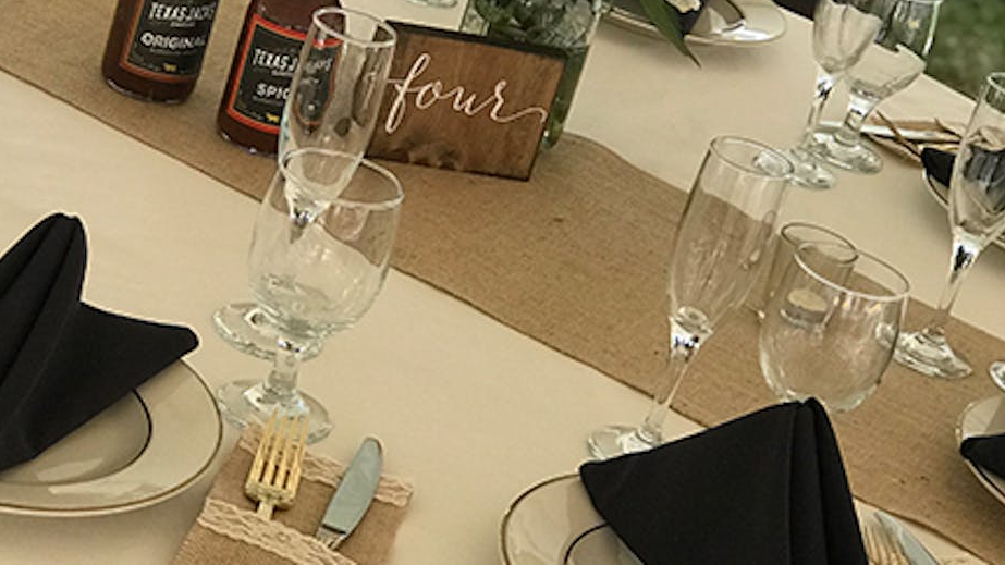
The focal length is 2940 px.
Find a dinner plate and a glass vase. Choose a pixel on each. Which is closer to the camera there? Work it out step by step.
Dinner plate: at (715, 16), depth ≈ 264.6 cm
Glass vase: at (543, 8), depth ≈ 219.5 cm
Comparison: 219.5 < 264.6
Closer to the camera: glass vase
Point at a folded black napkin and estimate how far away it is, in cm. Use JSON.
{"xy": [14, 361], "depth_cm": 166.4}
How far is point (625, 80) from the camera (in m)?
2.47
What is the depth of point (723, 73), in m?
2.57
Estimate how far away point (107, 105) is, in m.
2.12
